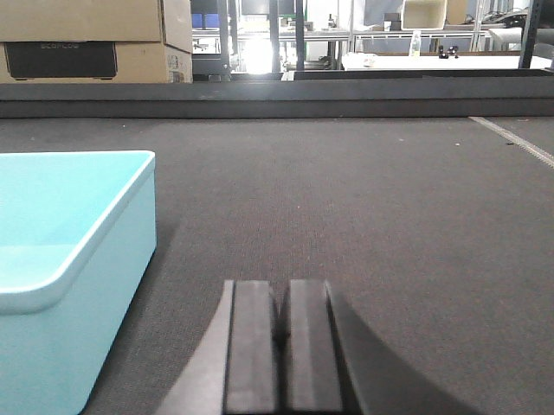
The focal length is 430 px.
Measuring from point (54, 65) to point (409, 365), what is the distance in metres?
1.07

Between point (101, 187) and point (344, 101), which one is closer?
point (101, 187)

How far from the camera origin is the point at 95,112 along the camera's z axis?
0.97 meters

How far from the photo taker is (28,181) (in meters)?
0.43

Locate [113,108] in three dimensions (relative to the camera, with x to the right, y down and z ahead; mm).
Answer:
(-365, -194, 970)

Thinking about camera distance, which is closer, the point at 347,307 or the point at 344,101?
the point at 347,307

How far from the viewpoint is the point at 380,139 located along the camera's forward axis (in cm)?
79.2

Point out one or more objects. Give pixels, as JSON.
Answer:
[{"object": "blue bin", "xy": [61, 259]}]

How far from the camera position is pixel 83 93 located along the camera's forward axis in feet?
3.15

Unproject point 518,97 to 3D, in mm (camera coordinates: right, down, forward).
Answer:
(523, -209, 927)

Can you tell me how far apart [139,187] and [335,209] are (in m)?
0.24

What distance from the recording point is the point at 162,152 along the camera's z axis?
2.443 feet

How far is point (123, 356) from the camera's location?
0.31 metres

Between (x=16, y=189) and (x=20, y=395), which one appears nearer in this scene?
(x=20, y=395)

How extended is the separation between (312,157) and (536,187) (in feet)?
1.05

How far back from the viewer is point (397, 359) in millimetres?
82

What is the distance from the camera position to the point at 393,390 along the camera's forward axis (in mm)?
73

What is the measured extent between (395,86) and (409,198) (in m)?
0.45
